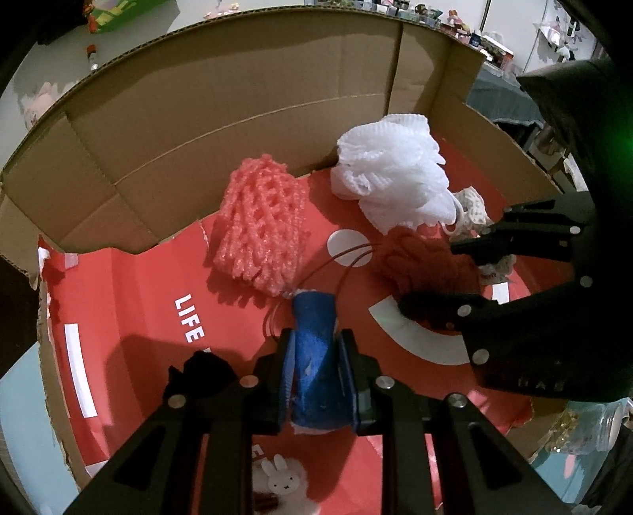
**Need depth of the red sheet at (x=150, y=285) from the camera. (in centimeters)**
14.4

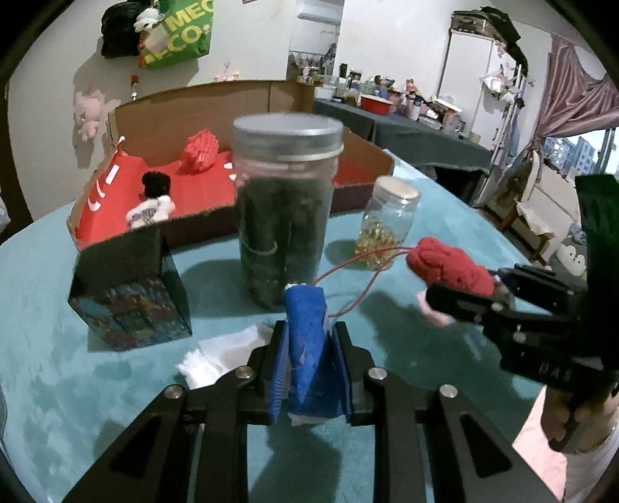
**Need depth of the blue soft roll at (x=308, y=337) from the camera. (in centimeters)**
11.2

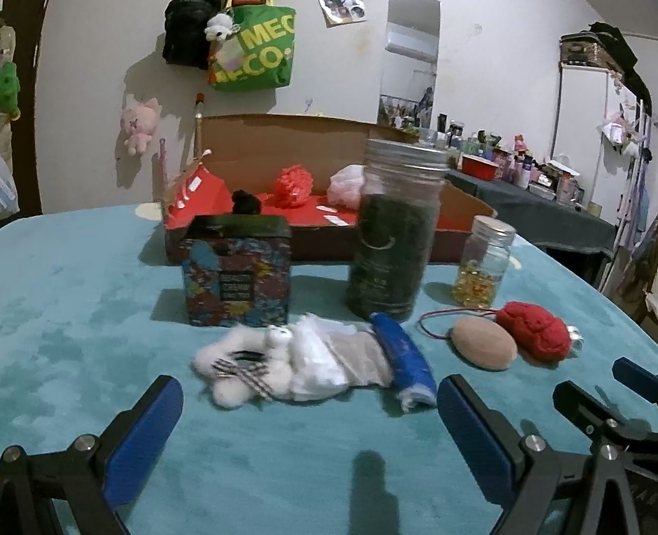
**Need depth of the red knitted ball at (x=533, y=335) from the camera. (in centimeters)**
19.4

